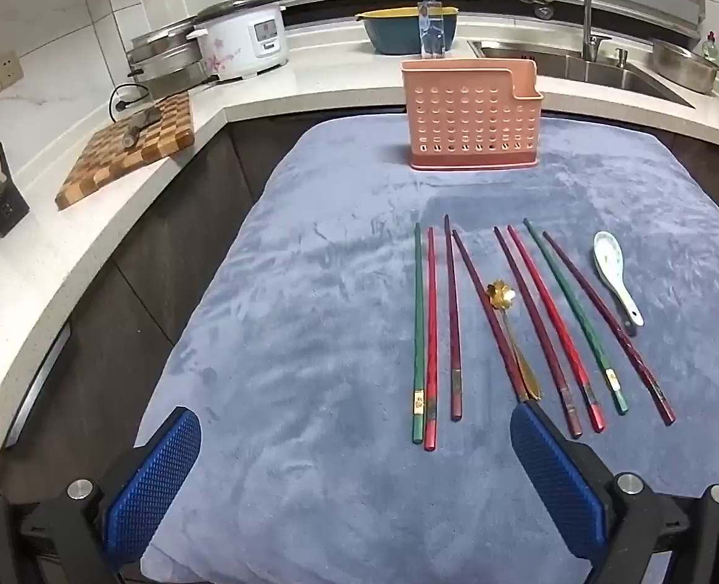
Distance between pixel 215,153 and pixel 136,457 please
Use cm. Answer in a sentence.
The estimated distance from pixel 136,457 to pixel 215,153 is 77.3 centimetres.
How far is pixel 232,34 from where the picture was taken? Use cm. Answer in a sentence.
The range from the camera to pixel 232,34 is 76.7 centimetres.
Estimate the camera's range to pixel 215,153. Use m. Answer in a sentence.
In camera coordinates, pixel 215,153 has a depth of 0.727 metres.
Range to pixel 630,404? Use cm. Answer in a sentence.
Seen from the camera, pixel 630,404 lies at a depth of 23.6 centimetres.
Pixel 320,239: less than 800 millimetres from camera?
Yes
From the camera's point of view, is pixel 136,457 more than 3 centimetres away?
Yes
